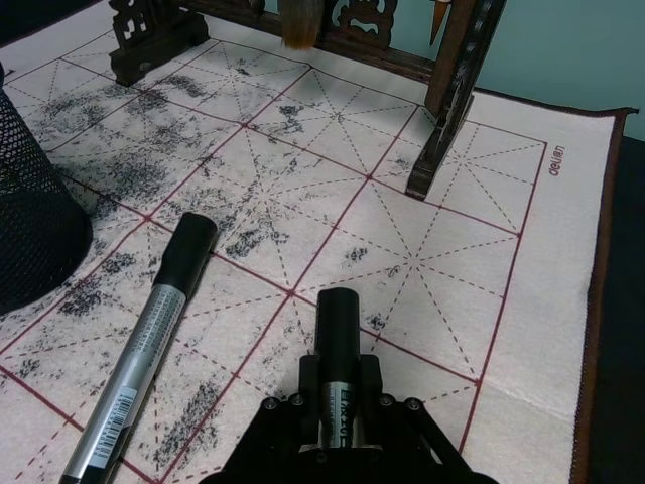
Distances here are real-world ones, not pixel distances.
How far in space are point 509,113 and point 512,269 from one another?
0.151 meters

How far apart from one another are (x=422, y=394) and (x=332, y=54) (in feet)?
0.967

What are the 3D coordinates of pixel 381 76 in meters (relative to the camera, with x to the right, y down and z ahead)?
(0.051, -0.140, 0.334)

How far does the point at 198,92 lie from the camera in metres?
0.309

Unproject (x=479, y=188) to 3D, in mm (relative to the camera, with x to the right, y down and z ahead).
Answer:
(102, -35, 254)

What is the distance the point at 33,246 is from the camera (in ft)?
0.599

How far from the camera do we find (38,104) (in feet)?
0.967

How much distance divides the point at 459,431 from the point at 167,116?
27.2cm

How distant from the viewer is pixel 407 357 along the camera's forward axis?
18.4 centimetres

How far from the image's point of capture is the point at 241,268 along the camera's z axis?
0.695 feet

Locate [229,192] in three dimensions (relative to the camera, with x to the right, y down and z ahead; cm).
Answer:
(-5.6, -3.1, 24.4)

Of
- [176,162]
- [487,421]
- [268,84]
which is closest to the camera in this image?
[487,421]

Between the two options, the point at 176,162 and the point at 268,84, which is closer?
the point at 176,162

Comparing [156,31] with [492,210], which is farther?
[156,31]

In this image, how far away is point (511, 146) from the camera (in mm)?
280

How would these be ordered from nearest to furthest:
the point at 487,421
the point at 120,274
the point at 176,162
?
the point at 487,421, the point at 120,274, the point at 176,162

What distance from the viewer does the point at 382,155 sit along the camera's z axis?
0.270 m

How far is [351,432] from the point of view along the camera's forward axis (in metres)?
0.143

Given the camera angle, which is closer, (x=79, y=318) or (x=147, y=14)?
(x=79, y=318)

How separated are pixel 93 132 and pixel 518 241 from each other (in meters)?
0.288

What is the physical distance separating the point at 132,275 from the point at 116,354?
0.043 metres

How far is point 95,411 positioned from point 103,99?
0.242 m

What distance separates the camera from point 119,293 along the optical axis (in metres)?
0.200
